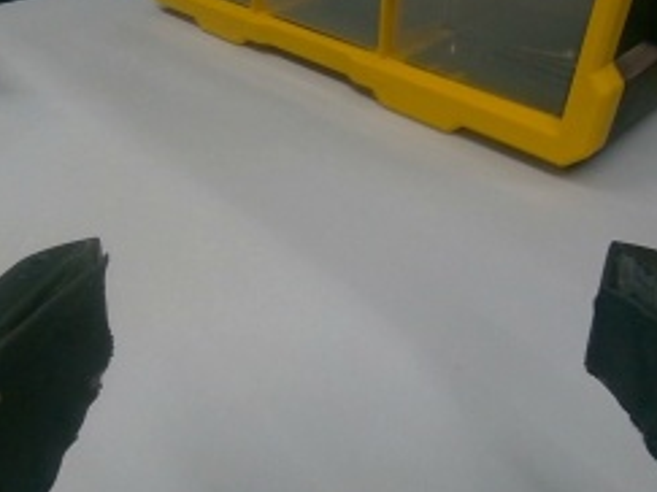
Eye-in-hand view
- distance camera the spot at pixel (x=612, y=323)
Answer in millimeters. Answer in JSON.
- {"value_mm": 91}
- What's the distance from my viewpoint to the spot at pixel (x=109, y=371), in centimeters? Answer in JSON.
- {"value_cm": 21}
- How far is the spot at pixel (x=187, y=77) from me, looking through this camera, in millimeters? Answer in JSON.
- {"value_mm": 399}
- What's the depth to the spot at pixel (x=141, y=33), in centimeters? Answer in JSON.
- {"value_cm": 46}
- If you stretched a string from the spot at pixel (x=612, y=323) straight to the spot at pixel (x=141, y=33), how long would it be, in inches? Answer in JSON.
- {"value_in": 18}
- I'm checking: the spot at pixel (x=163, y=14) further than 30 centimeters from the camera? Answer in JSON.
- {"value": true}
